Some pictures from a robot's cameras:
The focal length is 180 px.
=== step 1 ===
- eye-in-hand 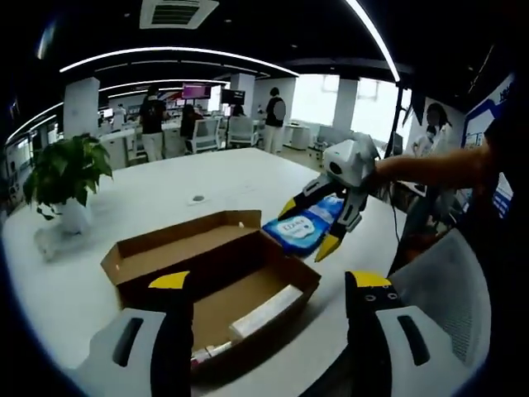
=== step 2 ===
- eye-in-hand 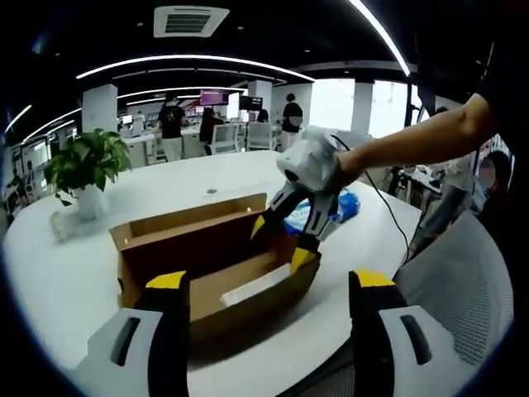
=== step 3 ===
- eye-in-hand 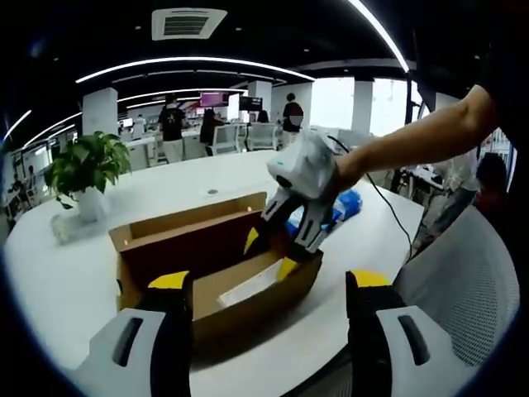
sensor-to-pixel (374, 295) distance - 0.07 meters.
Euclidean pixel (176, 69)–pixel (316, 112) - 4.69 meters.
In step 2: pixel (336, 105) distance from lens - 4.71 meters.
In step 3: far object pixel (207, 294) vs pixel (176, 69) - Pixel (176, 69).
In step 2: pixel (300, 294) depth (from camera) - 0.26 meters.
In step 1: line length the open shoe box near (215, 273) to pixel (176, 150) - 3.04 meters.
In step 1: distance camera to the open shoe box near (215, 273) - 0.29 meters.
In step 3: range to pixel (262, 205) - 0.36 meters.
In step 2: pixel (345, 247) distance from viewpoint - 0.38 meters.
